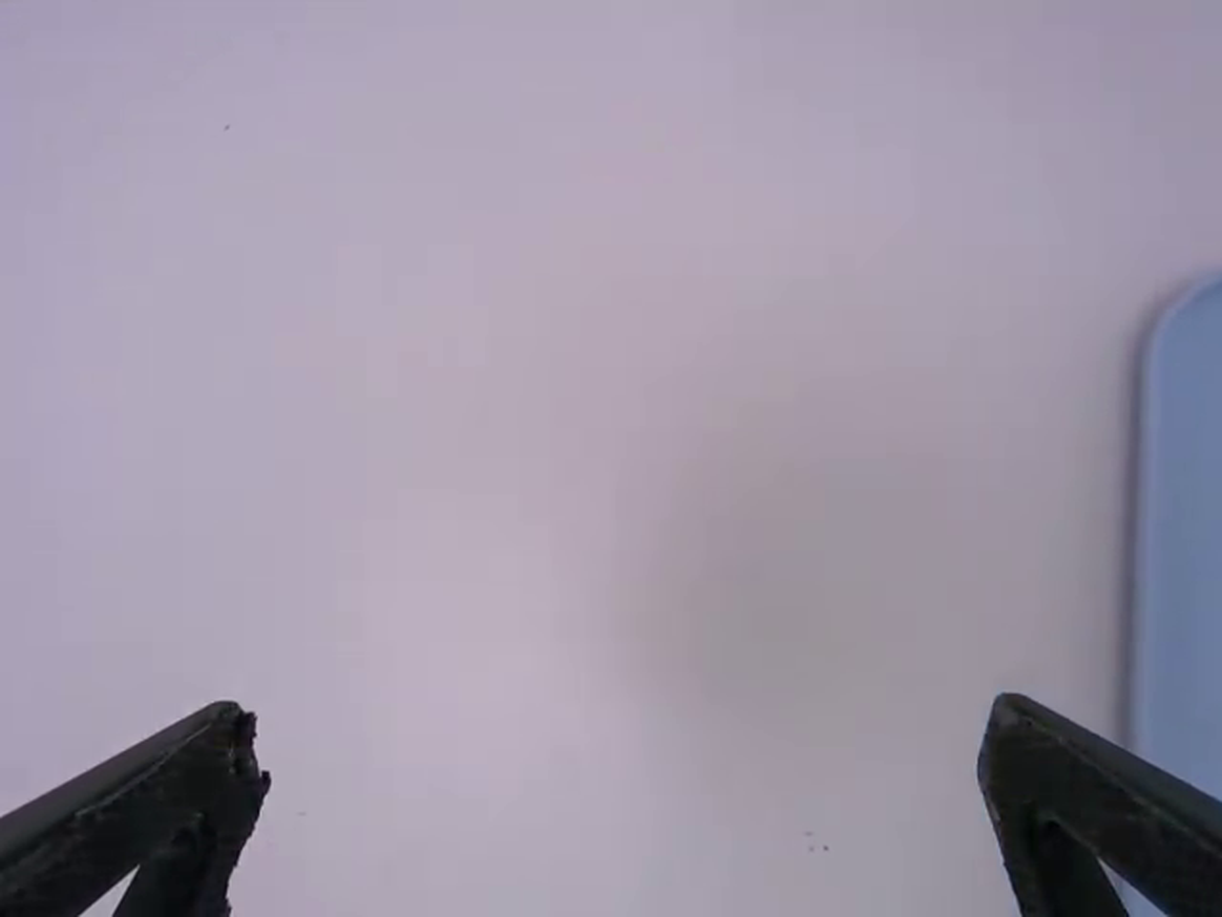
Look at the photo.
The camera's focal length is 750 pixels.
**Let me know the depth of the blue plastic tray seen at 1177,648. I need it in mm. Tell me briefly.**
Around 245 millimetres.

